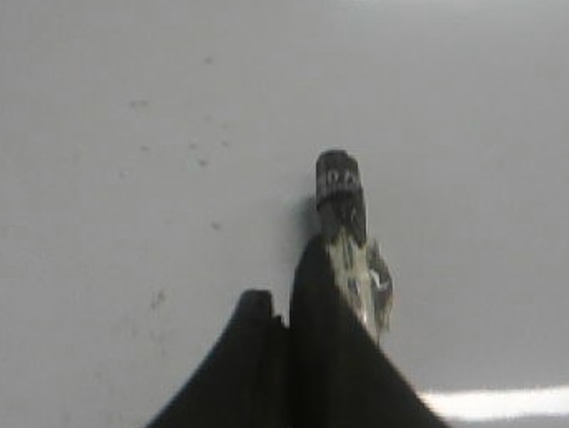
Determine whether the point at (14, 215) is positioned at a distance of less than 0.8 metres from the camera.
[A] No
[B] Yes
B
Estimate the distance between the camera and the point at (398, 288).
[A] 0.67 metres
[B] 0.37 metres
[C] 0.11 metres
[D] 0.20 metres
B
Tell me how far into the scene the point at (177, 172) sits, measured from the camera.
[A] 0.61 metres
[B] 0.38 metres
B
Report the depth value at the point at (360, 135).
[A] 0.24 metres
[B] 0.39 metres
B
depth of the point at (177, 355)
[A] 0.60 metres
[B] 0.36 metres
B
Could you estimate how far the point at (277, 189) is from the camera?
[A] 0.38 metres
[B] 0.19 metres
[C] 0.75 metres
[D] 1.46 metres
A
